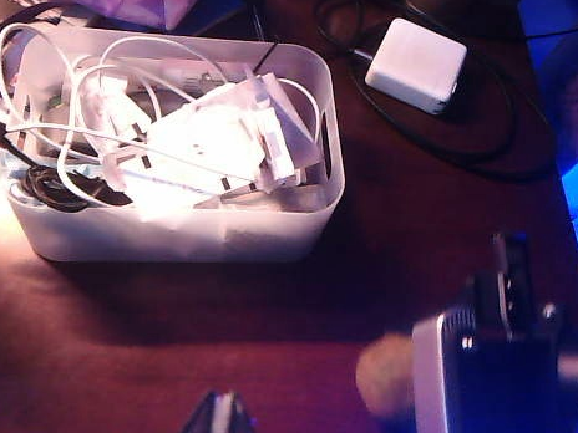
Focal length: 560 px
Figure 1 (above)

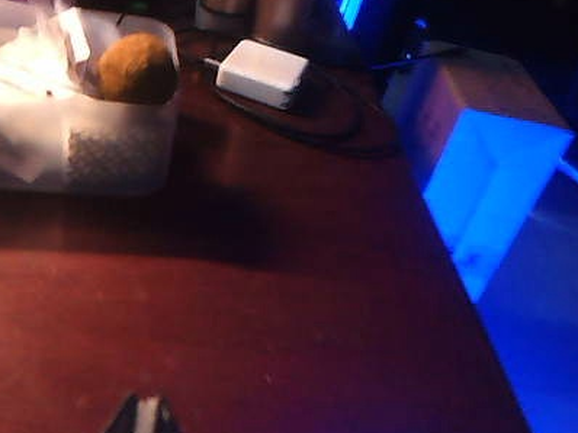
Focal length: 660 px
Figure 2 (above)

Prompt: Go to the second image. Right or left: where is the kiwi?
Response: left

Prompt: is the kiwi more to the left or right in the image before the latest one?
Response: right

